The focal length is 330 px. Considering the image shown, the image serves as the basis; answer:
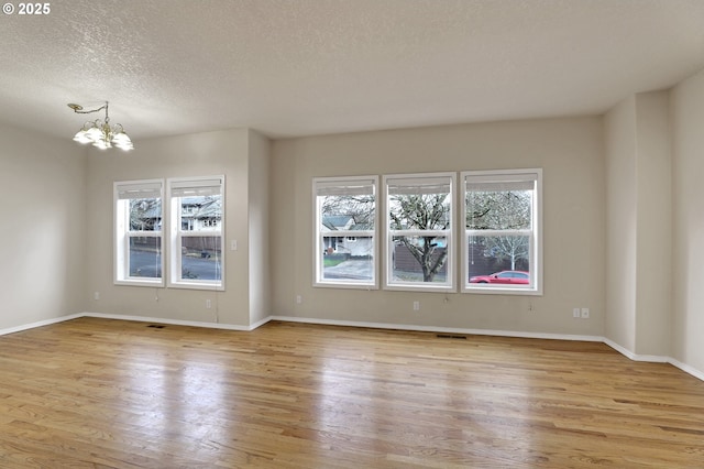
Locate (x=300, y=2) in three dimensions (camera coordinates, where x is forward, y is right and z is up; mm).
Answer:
(2068, -318, 1439)

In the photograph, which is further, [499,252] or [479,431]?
[499,252]

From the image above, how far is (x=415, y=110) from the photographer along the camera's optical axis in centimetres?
388

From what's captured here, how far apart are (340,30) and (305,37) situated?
0.28 m

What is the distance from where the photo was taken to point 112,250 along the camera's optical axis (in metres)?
5.25

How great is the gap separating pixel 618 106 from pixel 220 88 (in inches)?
169

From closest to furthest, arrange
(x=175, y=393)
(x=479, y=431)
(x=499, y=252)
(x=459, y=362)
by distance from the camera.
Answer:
(x=479, y=431)
(x=175, y=393)
(x=459, y=362)
(x=499, y=252)

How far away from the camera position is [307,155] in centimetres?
493

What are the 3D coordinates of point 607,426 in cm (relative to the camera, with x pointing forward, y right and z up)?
(222, 171, -128)

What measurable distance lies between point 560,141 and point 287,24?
11.6ft

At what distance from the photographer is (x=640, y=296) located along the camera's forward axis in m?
3.42

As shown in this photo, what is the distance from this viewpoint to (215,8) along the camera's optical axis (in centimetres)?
212

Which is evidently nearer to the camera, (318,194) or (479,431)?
(479,431)

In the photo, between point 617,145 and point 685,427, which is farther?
point 617,145

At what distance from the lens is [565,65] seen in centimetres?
285

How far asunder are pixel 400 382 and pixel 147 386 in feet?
7.10

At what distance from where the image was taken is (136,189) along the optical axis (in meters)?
5.15

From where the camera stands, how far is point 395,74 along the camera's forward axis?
301cm

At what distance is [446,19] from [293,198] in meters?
3.28

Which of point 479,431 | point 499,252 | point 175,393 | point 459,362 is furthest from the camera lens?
point 499,252

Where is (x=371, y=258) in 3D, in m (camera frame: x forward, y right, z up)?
(4.75, 0.27, -0.34)

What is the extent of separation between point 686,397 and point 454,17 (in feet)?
11.1

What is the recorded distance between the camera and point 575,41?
2.48 m
